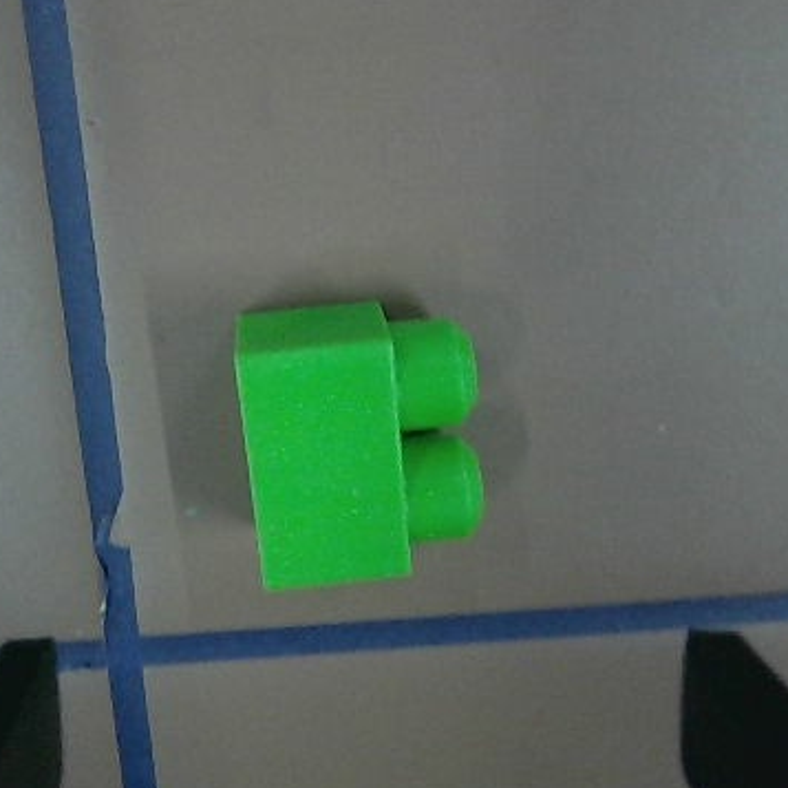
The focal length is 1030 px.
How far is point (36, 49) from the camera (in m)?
0.248
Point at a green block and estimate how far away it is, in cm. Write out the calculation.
Position in the image: (345, 389)
Opposite edges: (349, 305), (376, 578)
Span in pixels = √((376 − 349)² + (578 − 305)²) = 274 px
Actual span ≈ 6.8 cm
Distance = focal length × actual span / span in pixels = 1030 × 6.8 / 274 = 25.6 cm
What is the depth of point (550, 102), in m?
0.254
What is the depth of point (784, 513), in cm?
28.8
